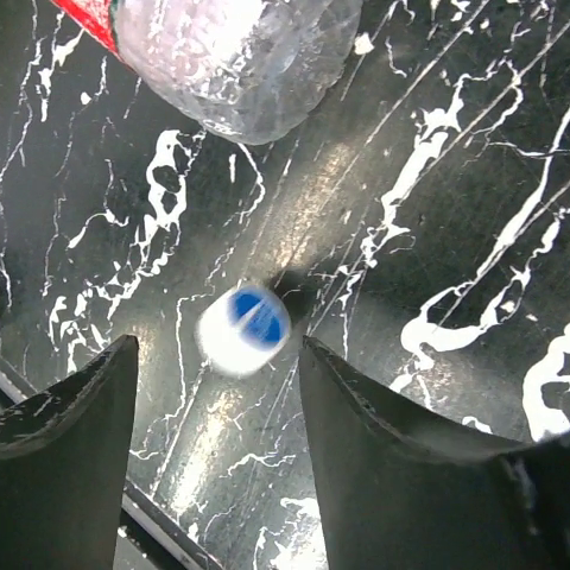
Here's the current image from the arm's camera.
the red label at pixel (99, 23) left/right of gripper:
Left
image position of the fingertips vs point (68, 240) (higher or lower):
Lower
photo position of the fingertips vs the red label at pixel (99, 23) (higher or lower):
Lower
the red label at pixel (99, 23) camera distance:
13.7 centimetres
